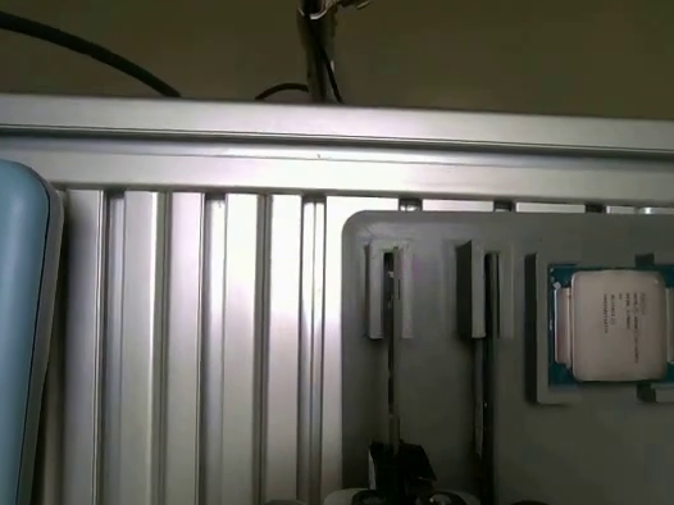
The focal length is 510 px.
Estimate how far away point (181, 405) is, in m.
0.20
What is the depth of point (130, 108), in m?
0.20
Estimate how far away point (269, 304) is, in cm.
20.5
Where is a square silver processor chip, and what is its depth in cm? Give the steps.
Location: (618, 306)
Edge pixels: (616, 269), (616, 381)
Size in pixels = 381 - 269 = 112 px
Physical size: about 4.2 cm
Distance = focal length * physical size / size in pixels = 510 * 4.2 / 112 = 19.1 cm
